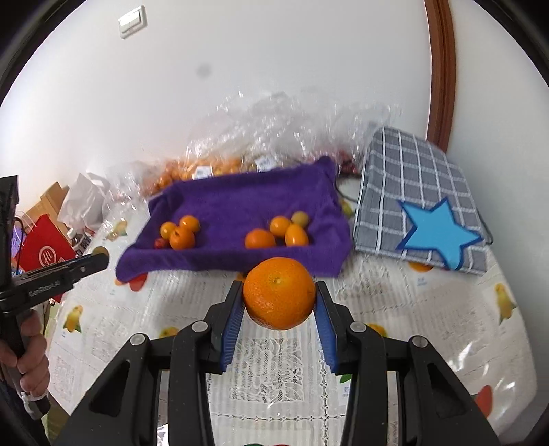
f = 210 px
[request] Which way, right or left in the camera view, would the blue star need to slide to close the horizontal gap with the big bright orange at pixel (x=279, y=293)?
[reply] Left.
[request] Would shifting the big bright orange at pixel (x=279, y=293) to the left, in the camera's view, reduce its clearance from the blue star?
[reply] No.
